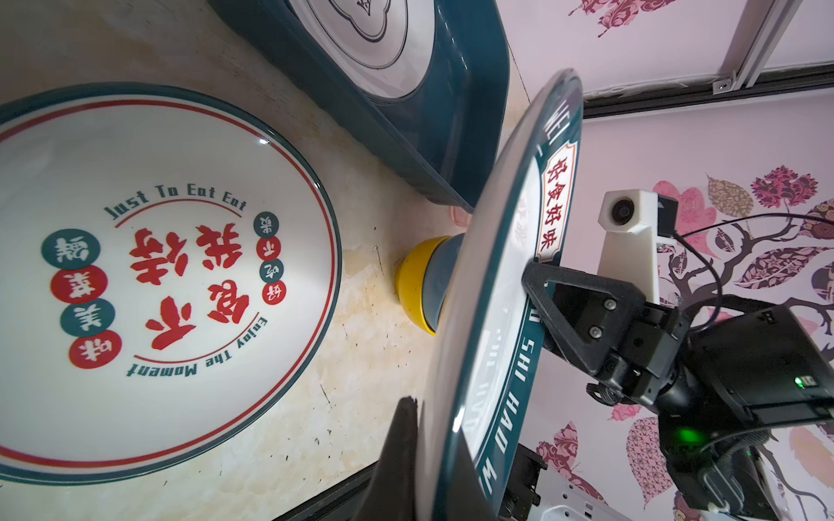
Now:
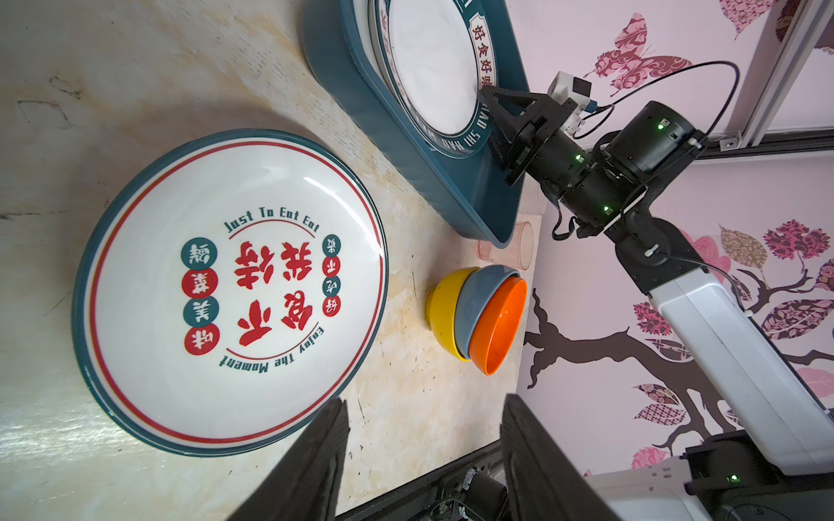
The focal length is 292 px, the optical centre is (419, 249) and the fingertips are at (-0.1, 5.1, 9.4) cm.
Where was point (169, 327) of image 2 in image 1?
[42, 342]
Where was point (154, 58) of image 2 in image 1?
out of view
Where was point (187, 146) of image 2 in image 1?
[13, 107]
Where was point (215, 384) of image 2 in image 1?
[124, 397]
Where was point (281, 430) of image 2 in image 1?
[222, 433]
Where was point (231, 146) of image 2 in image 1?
[89, 107]
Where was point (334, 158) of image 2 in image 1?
[252, 118]
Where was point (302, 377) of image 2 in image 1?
[242, 376]
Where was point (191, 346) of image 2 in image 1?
[80, 359]
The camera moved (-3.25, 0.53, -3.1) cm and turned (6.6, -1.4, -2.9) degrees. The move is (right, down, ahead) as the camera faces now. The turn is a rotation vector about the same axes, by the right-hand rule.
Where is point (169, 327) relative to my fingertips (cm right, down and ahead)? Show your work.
Match in image 1: (42, 342)
Lens distortion: small
Without the rotation = (42, 342) rotated by (-6.6, 1.4, 2.9) degrees = (41, 357)
Shift in x = 41 - 169 = -128 px
Pixels from centre = 41 - 419 = -378 px
Depth = (focal length × move right - pixels from centre × move ahead) / shift = (292 × (-3.25) - (-378) × (-3.1)) / (-128) = (-949 - 1171.8) / (-128) = -2120.8 / (-128) = 16.6 cm
Right of the camera ≈ -14.3 cm
Down from the camera ≈ 4.2 cm
From the fingertips = (right, down, depth) - fingertips = (-14.3, 4.2, 16.6) - (-0.1, 5.1, 9.4) = (-14.2, -0.9, 7.2) cm
Would closing now pinch that exact spot? no
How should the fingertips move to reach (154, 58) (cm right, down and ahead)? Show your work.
Match in image 1: out of view, so can't triangulate
Depth ≈ 15.8 cm
Right of the camera ≈ -14.5 cm
Down from the camera ≈ -9.7 cm
From the fingertips = (right, down, depth) - fingertips = (-14.5, -9.7, 15.8) - (-0.1, 5.1, 9.4) = (-14.4, -14.8, 6.4) cm
Would closing now pinch that exact spot? no
